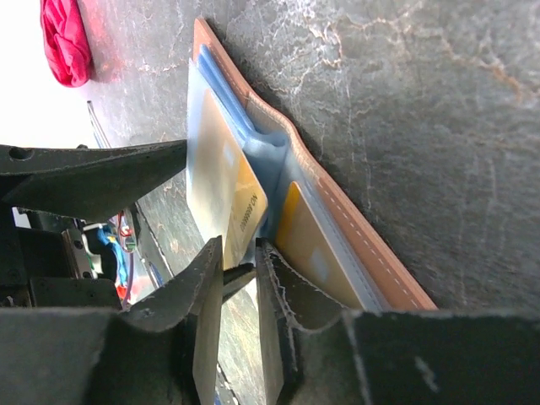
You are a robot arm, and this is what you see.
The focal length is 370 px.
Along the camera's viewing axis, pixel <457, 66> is 3 inches out.
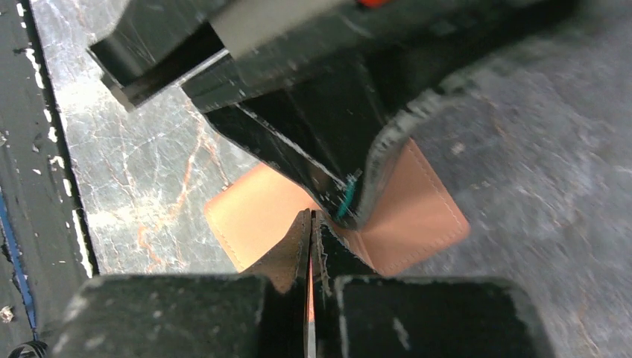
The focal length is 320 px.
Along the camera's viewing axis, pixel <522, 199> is 6 inches out.
